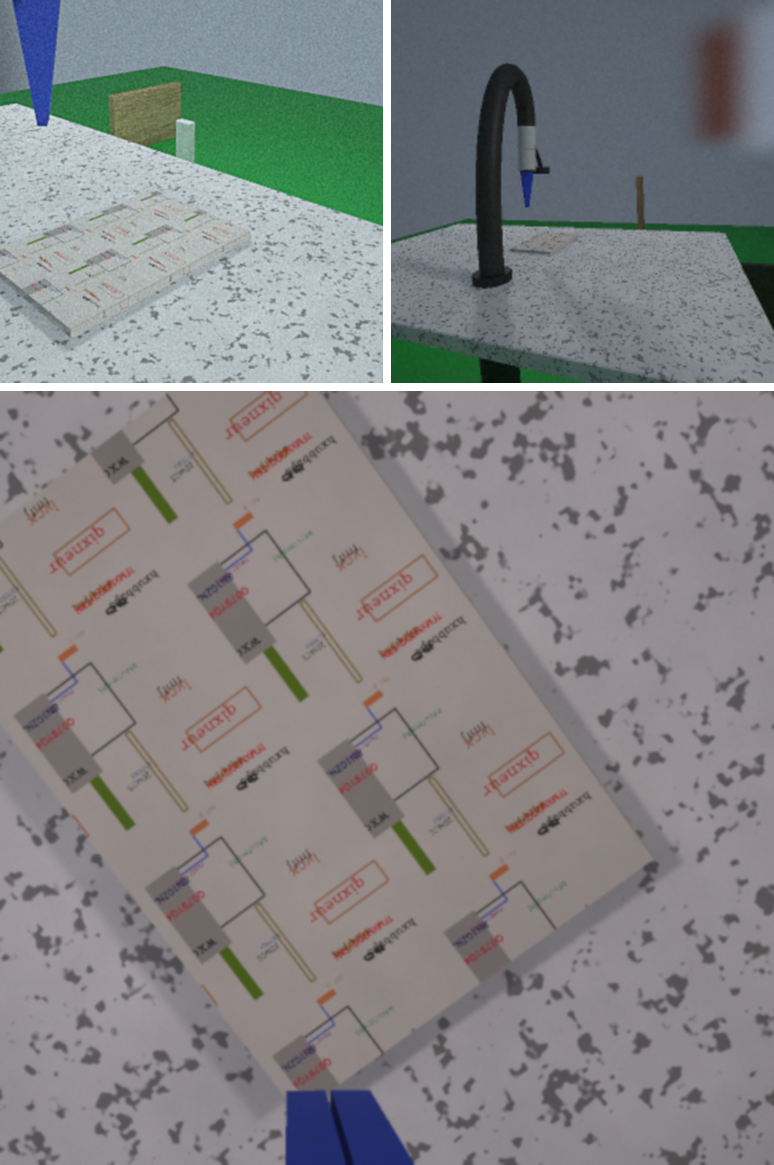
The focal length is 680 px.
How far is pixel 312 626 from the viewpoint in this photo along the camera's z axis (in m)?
0.216

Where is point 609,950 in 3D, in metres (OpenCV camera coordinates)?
(0.075, 0.059, 0.248)

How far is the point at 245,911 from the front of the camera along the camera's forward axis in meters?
0.218

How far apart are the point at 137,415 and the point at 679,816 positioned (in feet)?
0.737

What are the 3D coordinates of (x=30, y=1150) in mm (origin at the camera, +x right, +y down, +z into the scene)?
(-124, 130, 219)

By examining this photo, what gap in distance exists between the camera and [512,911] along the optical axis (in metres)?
0.232

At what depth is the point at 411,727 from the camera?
0.223 metres

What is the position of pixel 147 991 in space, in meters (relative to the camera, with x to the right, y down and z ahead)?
(-0.082, 0.074, 0.223)

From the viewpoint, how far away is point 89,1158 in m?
0.223

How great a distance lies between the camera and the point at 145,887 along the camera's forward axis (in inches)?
8.35

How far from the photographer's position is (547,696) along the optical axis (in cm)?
24.0

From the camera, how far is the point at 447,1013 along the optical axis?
240 mm

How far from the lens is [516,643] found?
23.7 centimetres
